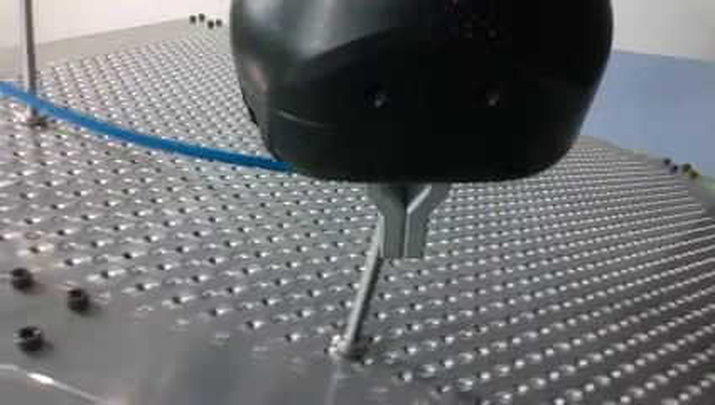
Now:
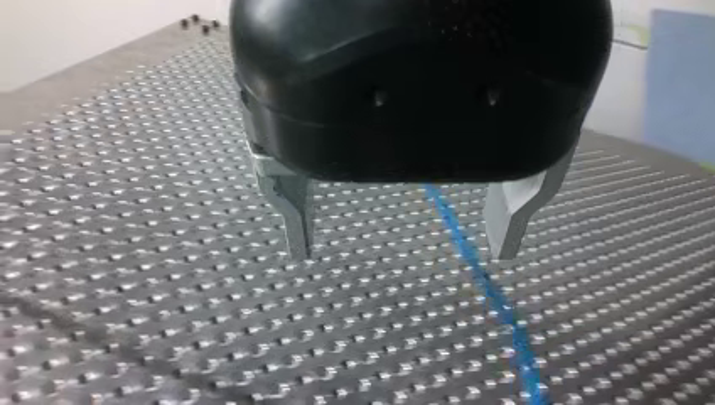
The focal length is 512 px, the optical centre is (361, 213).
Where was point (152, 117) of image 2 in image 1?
[174, 65]
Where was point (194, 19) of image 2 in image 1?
[201, 17]
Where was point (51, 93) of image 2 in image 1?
[92, 43]
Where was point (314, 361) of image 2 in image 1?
[309, 195]
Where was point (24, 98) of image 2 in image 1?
[71, 43]
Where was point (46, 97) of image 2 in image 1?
[88, 44]
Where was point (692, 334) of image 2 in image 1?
[589, 221]
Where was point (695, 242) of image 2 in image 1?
[601, 182]
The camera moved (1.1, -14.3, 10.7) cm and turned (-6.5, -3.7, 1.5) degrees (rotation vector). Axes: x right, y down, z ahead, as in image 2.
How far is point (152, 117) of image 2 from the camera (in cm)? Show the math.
Match in image 1: (174, 65)
Lens distortion: small
With the camera's turn undone = (174, 65) rotated by (6.5, 3.7, -1.5) degrees = (200, 8)
Shift in y = 8 - 117 = -109 px
Pixels from centre = 8 - 213 = -205 px
Depth = (focal length × move down - pixels from centre × move ahead) / shift = (512 × (-14.3) - (-205) × 10.7) / (-109) = (-7321.6 - (-2193.5)) / (-109) = -5128.1 / (-109) = 47.0 cm
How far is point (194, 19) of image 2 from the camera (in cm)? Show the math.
Match in image 1: (201, 17)
Lens distortion: small
With the camera's turn undone = (201, 17) rotated by (6.5, 3.7, -1.5) degrees = (224, -44)
Shift in y = -44 - 19 = -63 px
Pixels from centre = -44 - 213 = -257 px
Depth = (focal length × move down - pixels from centre × move ahead) / shift = (512 × (-14.3) - (-257) × 10.7) / (-63) = (-7321.6 - (-2749.9)) / (-63) = -4571.7 / (-63) = 72.6 cm
